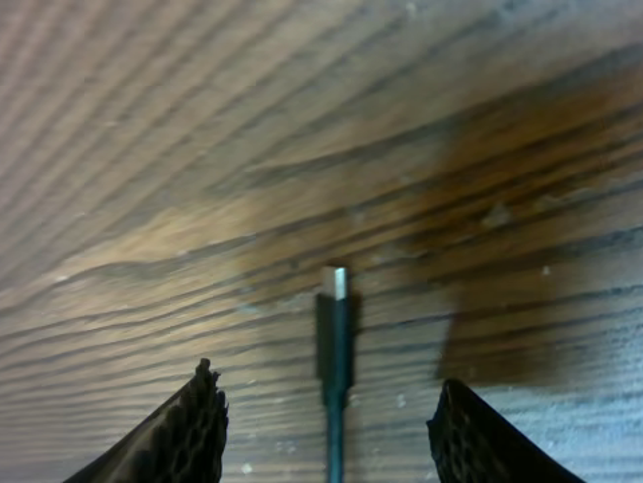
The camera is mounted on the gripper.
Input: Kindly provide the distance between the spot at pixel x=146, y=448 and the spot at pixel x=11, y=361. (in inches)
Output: It's about 6.0in.
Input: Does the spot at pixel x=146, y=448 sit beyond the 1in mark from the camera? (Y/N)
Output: Y
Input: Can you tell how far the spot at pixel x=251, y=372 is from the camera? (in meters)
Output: Roughly 0.127m.
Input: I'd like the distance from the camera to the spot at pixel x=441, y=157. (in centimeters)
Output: That's 8.6cm.
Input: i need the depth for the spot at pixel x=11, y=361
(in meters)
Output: 0.177m from the camera.
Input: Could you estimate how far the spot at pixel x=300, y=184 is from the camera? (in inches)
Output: About 4.0in.
